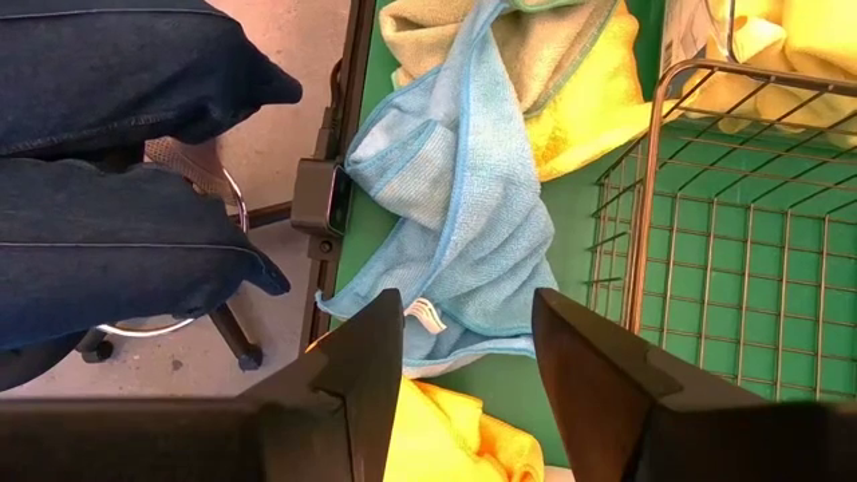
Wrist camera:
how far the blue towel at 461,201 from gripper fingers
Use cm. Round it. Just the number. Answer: 14
